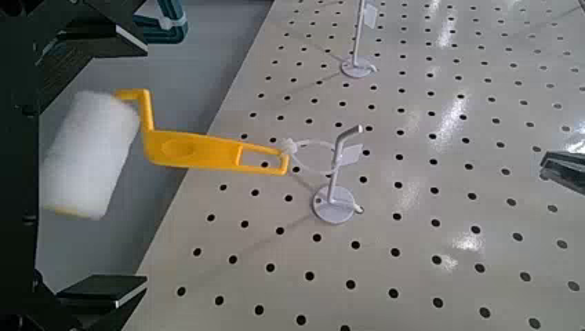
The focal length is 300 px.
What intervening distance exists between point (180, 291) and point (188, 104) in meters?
0.24

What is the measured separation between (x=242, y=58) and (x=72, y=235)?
288mm

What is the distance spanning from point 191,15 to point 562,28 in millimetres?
514

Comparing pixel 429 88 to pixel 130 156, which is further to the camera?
pixel 130 156

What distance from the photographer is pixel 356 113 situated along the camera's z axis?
11.63 inches

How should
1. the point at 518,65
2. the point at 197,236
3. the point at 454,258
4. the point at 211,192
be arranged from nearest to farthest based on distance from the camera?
the point at 454,258
the point at 197,236
the point at 211,192
the point at 518,65

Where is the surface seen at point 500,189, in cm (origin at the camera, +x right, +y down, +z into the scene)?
(16.6, 1.8, 23.9)

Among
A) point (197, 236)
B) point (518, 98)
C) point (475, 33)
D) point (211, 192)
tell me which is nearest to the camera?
point (197, 236)

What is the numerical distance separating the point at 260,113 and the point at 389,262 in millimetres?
185

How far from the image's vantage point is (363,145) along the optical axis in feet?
0.89

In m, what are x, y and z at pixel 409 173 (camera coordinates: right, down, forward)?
(0.098, 0.005, 0.253)

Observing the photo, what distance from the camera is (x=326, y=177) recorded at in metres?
0.26

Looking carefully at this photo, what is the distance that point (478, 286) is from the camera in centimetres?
20.0

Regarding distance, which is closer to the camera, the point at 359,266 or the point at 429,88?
the point at 359,266

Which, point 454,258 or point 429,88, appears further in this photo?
point 429,88

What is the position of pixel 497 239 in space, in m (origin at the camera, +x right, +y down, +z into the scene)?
(0.149, 0.053, 0.217)

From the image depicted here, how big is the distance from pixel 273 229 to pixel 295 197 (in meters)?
0.03

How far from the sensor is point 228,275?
8.45 inches

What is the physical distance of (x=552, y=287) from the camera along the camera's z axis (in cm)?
19.7

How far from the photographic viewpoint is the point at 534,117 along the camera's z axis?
0.28 meters

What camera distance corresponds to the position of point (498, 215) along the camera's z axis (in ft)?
0.74

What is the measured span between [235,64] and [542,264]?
38.5cm

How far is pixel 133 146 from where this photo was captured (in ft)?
1.11
